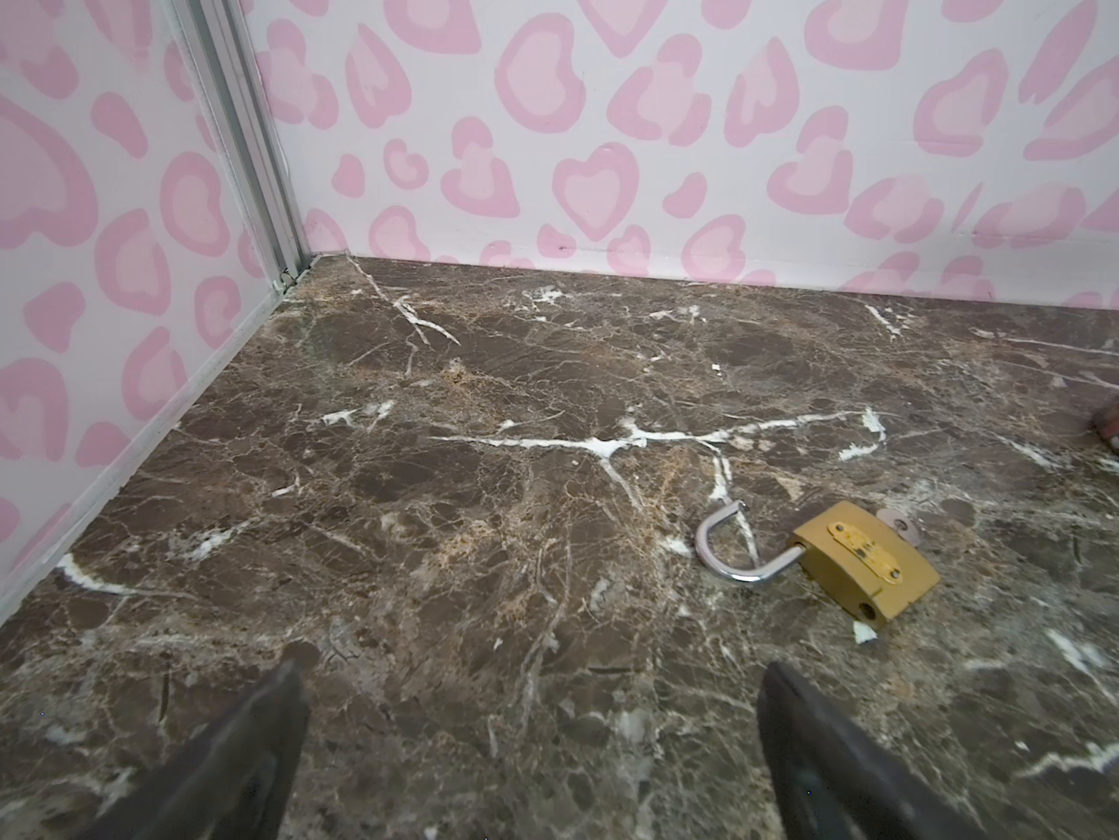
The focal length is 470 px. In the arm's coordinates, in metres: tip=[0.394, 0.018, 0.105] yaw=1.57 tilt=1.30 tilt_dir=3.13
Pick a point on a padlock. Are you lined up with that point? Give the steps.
Padlock: pixel (854, 549)
Spot straight below the gripper: (516, 808)
Offset right in the image ≈ 0.152 m
Offset up in the image ≈ 0.082 m
Image right, in the arm's axes = (cos(yaw), sin(yaw)) = (cos(1.57), sin(1.57)) = (0.001, 1.000)
Image up, in the arm's axes = (-sin(yaw), cos(yaw)) = (-1.000, 0.001)
Move = offset right · image right + offset up · image up = 0.152 · (0.001, 1.000) + 0.082 · (-1.000, 0.001) = (-0.082, 0.152) m
New position = tip + move = (0.394, 0.018) + (-0.082, 0.152) = (0.312, 0.170) m
Distance to move = √((-0.082)² + 0.152²) = 0.173 m
Lined up (within 0.02 m)? 0.173 ≥ 0.02, so no
